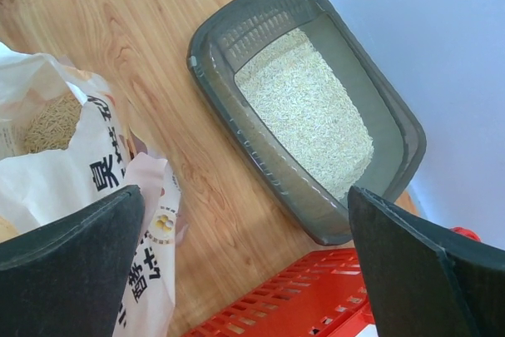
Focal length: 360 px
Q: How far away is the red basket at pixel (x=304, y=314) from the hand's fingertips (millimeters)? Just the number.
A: 242
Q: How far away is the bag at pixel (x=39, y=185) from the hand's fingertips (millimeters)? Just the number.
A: 107
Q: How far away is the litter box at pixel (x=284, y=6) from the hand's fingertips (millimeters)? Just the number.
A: 419
